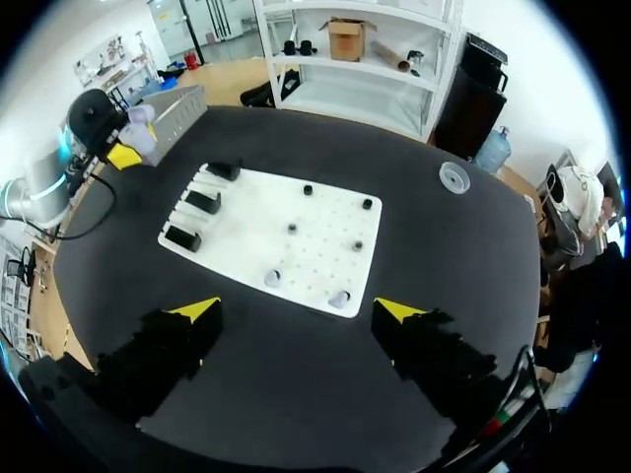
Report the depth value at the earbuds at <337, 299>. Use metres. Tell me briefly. Along the camera's viewing axis, the earbuds at <337, 299> is 0.186 metres out.
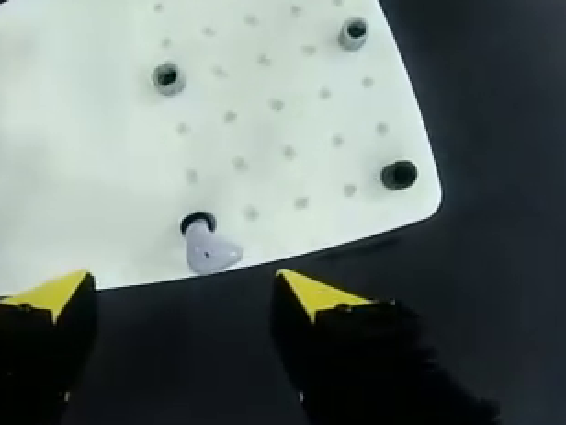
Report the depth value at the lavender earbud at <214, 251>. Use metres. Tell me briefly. Along the camera's viewing axis, the lavender earbud at <214, 251> is 0.121 metres out.
